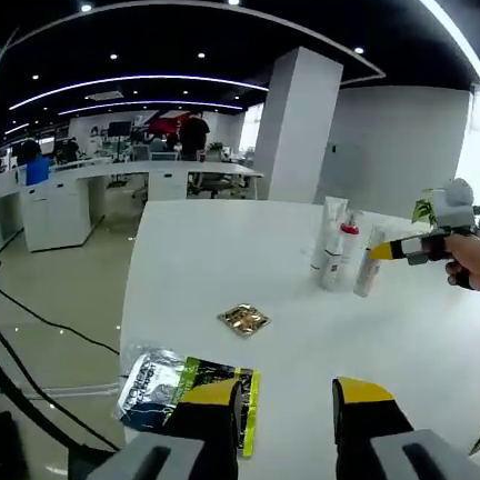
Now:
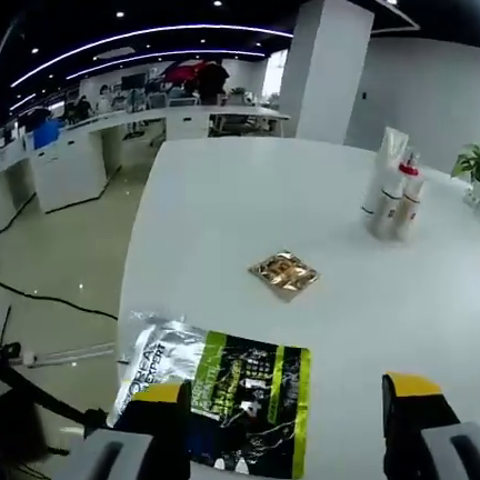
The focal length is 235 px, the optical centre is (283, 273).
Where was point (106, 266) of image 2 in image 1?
[90, 312]
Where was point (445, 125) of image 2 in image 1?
[409, 170]
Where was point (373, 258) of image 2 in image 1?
[318, 305]
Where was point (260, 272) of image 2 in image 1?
[225, 318]
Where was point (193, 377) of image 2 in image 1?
[175, 388]
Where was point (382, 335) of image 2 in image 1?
[319, 361]
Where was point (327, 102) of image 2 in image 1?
[298, 158]
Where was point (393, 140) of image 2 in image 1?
[331, 206]
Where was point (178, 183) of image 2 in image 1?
[161, 245]
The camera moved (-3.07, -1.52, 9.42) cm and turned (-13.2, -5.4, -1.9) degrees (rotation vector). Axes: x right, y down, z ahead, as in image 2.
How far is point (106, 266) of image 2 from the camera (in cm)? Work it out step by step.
Match in image 1: (90, 312)
Lens distortion: too large to triangulate
Depth by eye ~ 119.9 cm
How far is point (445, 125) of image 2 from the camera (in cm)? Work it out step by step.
Match in image 1: (409, 170)
Lens distortion: too large to triangulate
Depth by eye ~ 179.7 cm
